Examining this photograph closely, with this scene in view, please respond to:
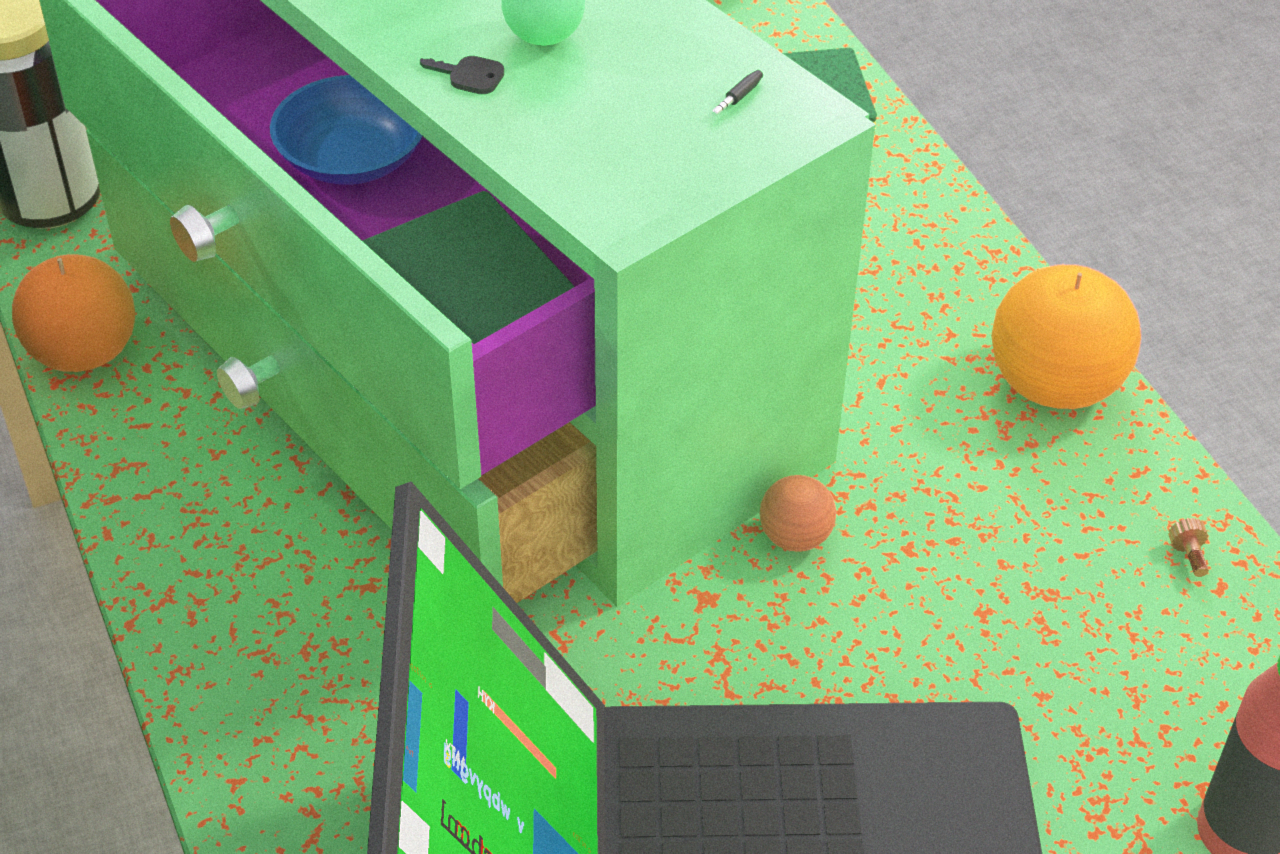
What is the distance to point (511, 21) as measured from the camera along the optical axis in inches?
38.45

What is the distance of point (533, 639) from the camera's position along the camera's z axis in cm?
95.0

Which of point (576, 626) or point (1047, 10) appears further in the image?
point (1047, 10)

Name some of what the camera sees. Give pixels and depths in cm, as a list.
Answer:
- ball (797, 513): 105.9 cm
- bolt (1190, 542): 107.7 cm

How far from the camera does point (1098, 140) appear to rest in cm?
266.4

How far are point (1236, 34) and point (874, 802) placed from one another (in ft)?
6.89

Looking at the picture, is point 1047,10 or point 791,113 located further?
point 1047,10

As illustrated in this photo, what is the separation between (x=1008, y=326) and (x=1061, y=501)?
99 millimetres

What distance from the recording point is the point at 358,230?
1.06 metres

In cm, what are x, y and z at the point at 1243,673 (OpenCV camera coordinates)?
(30.2, 12.3, 103.7)

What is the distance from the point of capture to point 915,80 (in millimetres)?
2744

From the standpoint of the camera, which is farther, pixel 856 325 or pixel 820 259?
pixel 856 325

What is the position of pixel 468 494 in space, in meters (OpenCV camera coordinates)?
(-0.080, 0.032, 0.971)

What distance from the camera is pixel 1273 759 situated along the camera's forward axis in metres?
0.90

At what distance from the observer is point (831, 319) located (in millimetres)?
1035

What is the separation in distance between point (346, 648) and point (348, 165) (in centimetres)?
25.4

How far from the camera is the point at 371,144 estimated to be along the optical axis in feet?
3.62

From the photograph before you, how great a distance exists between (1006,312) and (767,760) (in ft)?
0.98
